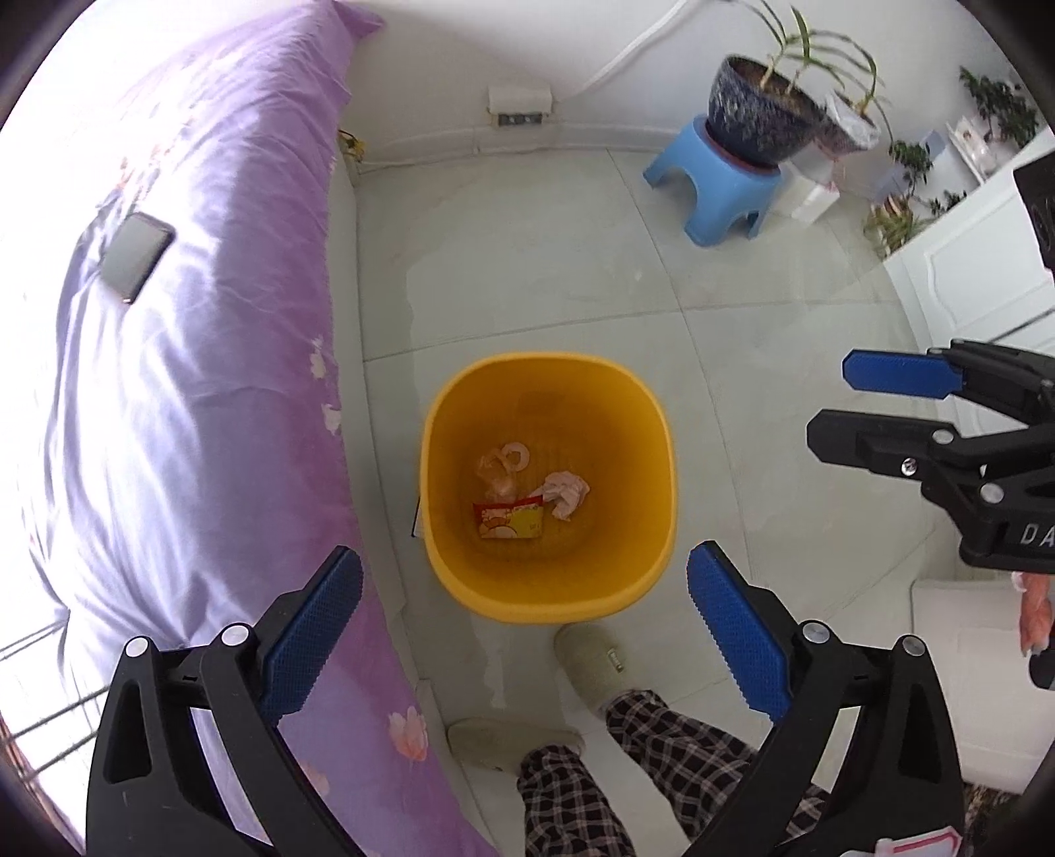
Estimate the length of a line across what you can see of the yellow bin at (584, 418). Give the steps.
True span: about 22.2 cm
Edges: (548, 353), (548, 623)
Span in the image = 623 - 353 = 270 px
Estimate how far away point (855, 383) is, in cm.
13.5
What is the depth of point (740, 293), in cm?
82.2
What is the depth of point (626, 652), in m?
0.622
